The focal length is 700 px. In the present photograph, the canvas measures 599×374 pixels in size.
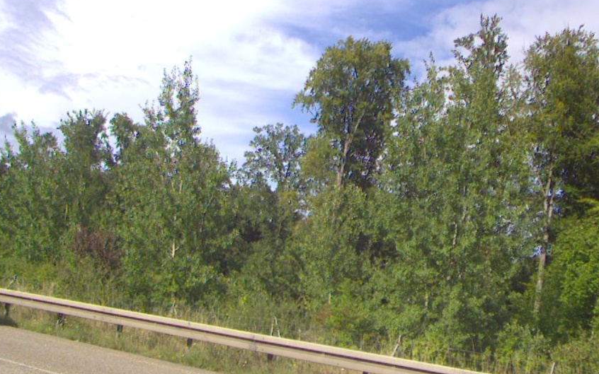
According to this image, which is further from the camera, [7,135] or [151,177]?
[7,135]

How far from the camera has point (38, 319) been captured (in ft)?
53.0

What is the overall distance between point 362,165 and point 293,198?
718 centimetres

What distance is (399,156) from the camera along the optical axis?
25.2 m

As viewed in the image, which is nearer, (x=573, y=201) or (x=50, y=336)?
(x=50, y=336)

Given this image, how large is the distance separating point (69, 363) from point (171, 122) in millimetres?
20057

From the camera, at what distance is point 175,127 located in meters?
31.6

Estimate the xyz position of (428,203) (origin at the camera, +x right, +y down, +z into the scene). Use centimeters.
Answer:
(408, 51, 2213)

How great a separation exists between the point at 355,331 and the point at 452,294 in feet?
10.8

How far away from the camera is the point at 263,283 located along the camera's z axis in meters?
36.5

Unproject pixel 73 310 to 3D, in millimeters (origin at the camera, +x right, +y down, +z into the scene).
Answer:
(-4894, 2595, 15208)

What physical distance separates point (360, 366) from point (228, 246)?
19653mm

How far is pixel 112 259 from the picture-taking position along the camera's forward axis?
88.3 ft

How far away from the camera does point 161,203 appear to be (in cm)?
2823

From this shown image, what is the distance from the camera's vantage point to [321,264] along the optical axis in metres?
25.7

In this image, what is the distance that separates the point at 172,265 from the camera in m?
28.5

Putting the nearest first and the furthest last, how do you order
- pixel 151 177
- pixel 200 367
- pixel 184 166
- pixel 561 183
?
1. pixel 200 367
2. pixel 184 166
3. pixel 151 177
4. pixel 561 183

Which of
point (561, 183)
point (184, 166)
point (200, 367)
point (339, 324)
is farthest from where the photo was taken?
point (561, 183)

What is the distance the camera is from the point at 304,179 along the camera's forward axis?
8044 centimetres

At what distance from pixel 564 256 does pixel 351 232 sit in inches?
443

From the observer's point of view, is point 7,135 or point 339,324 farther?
point 7,135

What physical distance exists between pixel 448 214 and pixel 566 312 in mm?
11613

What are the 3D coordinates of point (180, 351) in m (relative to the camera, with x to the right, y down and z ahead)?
(-2.28, 3.02, 13.19)
